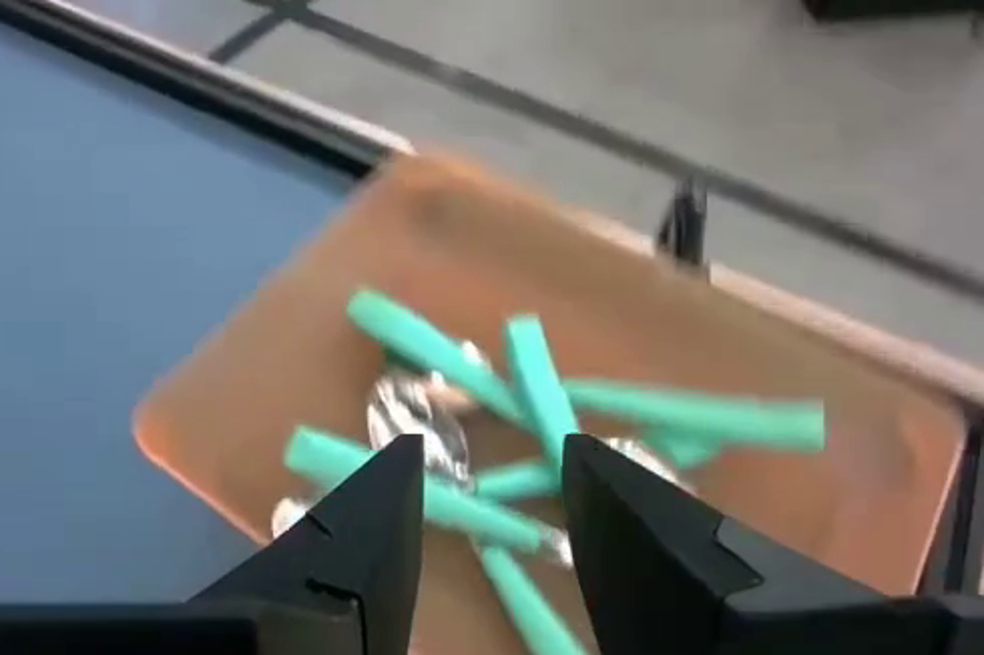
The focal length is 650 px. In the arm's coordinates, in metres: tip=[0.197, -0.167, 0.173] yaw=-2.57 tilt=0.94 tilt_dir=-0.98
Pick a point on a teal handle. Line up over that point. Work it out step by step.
Teal handle: pixel (384, 320)
Going straight down, the gripper lands at: (481, 652)
Gap right in the image: about -0.043 m
Gap up in the image: about 0.140 m
Image right, in the arm's axes = (cos(yaw), sin(yaw)) = (cos(-2.57), sin(-2.57)) = (-0.841, -0.541)
Image up, in the arm's axes = (-sin(yaw), cos(yaw)) = (0.541, -0.841)
Move = gap right * image right + gap up * image up = -0.043 * (-0.841, -0.541) + 0.140 * (0.541, -0.841) = (0.112, -0.094) m
Goal = tip + move = (0.197, -0.167) + (0.112, -0.094) = (0.309, -0.261) m
Length of the move = sqrt(0.112^2 + (-0.094)^2) = 0.146 m
Lined up before the move (within 0.02 m)? 0.146 >= 0.02, so no
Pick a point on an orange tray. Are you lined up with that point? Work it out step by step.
Orange tray: pixel (442, 238)
Going straight down, the gripper lands at: (481, 652)
Gap right in the image: about -0.017 m
Gap up in the image: about 0.200 m
Image right, in the arm's axes = (cos(yaw), sin(yaw)) = (cos(-2.57), sin(-2.57)) = (-0.841, -0.541)
Image up, in the arm's axes = (-sin(yaw), cos(yaw)) = (0.541, -0.841)
Move = gap right * image right + gap up * image up = -0.017 * (-0.841, -0.541) + 0.200 * (0.541, -0.841) = (0.122, -0.159) m
Goal = tip + move = (0.197, -0.167) + (0.122, -0.159) = (0.319, -0.326) m
Length of the move = sqrt(0.122^2 + (-0.159)^2) = 0.200 m
Lined up (within 0.02 m)? 0.200 >= 0.02, so no
